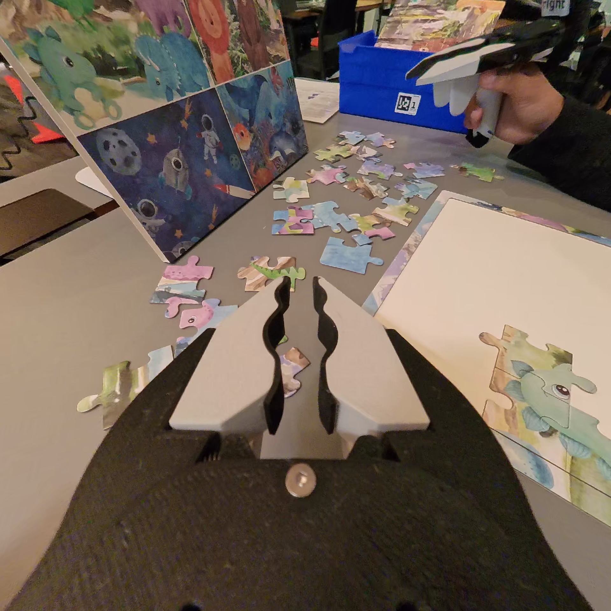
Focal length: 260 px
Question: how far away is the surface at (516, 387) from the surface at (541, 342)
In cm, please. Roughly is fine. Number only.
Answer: 5

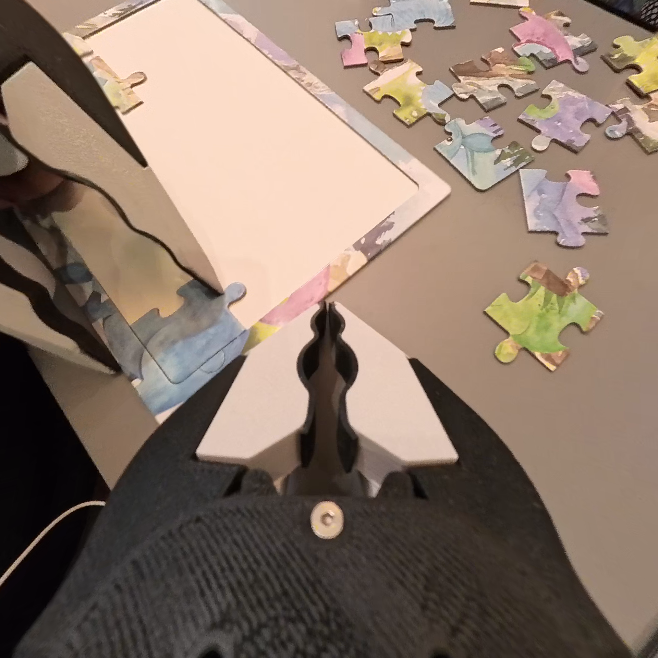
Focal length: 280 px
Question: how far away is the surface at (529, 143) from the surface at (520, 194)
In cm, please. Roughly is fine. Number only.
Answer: 4

